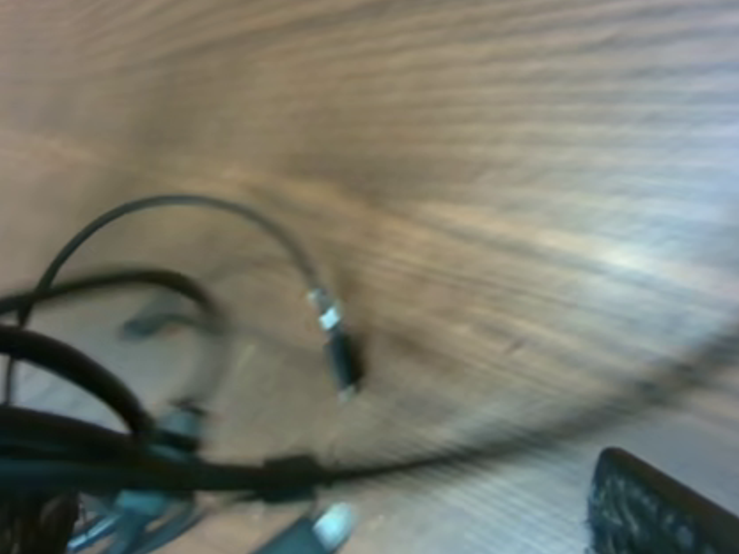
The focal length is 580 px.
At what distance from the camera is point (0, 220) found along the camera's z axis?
42.1 centimetres

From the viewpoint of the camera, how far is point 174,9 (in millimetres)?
309

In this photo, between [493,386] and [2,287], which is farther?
[2,287]

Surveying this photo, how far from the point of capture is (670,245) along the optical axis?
0.180 m

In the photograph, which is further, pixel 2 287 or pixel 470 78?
pixel 2 287

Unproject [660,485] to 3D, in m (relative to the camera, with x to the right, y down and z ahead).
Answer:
(0.039, 0.028, 0.079)

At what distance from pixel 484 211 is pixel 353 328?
75 millimetres

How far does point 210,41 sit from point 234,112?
44 millimetres

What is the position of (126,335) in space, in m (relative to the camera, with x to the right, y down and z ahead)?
(-0.143, 0.034, 0.333)

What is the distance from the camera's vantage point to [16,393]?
0.409 m

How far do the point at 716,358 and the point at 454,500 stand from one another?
104 millimetres

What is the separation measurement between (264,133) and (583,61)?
145mm

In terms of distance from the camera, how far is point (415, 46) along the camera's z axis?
0.747ft

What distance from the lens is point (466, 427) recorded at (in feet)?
0.714

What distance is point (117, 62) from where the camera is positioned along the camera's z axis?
338 mm

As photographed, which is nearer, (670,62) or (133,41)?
(670,62)

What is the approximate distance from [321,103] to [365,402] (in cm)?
13.2

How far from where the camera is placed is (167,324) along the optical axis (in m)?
0.313

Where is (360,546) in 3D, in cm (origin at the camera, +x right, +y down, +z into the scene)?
(-0.4, 11.3, 24.4)

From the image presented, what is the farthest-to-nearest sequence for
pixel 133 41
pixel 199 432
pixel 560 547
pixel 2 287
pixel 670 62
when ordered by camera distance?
pixel 2 287, pixel 133 41, pixel 199 432, pixel 560 547, pixel 670 62

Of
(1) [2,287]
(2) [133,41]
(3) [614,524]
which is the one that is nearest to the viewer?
(3) [614,524]

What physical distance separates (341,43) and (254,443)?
0.623 feet

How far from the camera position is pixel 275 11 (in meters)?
0.268
